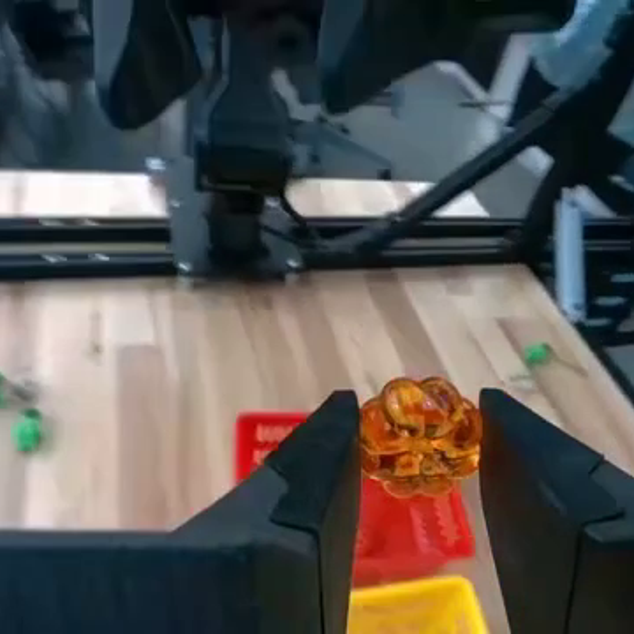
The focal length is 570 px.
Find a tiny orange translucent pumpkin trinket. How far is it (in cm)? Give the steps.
Pixel: (420, 421)
Endpoints: (420, 381), (420, 493)
Size in the image = 493 - 381 = 112 px
Real size ≈ 2.2 cm
Depth = focal length · real size / size in the image = 570 · 2.2 / 112 = 11.2 cm
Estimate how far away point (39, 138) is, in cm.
197.0
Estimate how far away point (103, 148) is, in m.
2.015
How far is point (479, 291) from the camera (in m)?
0.667
